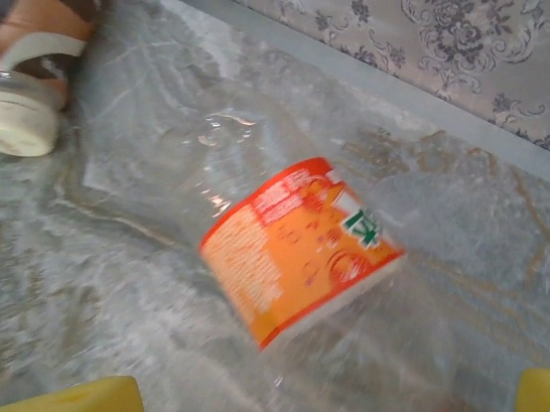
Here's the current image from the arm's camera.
Q1. With y measured downward from the top of the image, whose center has the lower y number, the brown bottle at <43, 32> or the white cap at <27, 121>?
A1. the brown bottle

Q2. With y measured upward from the image's bottom edge, which of the white cap at <27, 121> or the brown bottle at <43, 32> comes first when sorting by y descending?
A2. the brown bottle

Q3. After turning this image 90 degrees to the left, is the white cap at <27, 121> in the bottom or top half?
A3. bottom

Q4. Pushed sideways the long way to the frame's border, which border does the brown bottle at <43, 32> hit, right or left?
A4. right

Q5. If air were blown at the white cap at <27, 121> from the outside inward toward the photo's middle, which way would the white cap at <27, 121> be pushed, left or right?
A5. right

